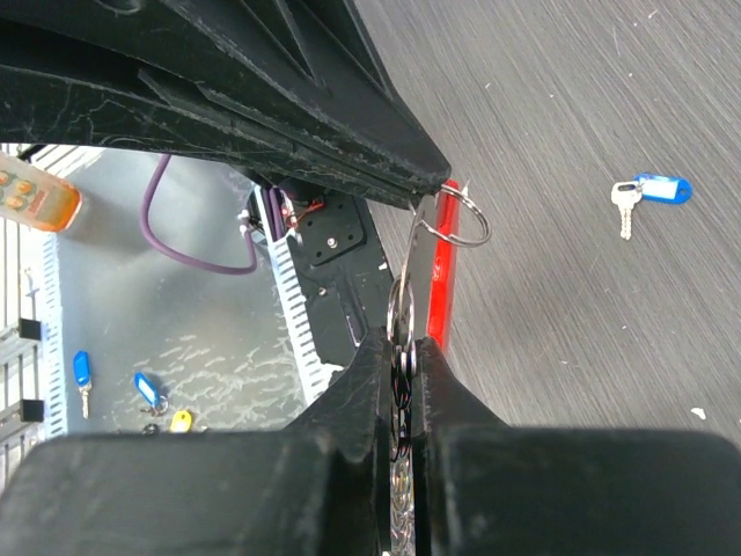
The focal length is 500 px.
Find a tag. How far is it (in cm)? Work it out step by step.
Location: (665, 188)
Edges: (640, 186), (691, 191)
Size in the image = √((691 − 640)² + (191 − 186)²) = 51 px
Actual size ≈ 4.1 cm
Depth = focal length × actual size ÷ size in the image = 500 × 4.1 ÷ 51 = 40.2 cm
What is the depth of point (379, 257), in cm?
51.5
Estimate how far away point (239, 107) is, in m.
0.110
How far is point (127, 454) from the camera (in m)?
0.033
